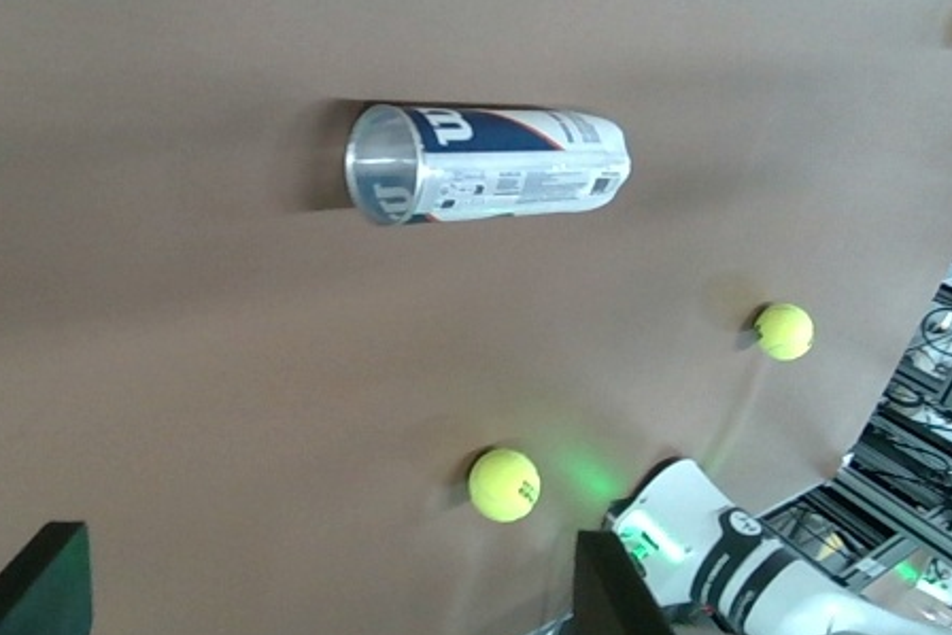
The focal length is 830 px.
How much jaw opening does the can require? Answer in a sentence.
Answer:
The width of the can is 7.0 cm.
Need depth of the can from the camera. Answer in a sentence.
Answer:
The distance between the lens and the can is 49.2 cm.
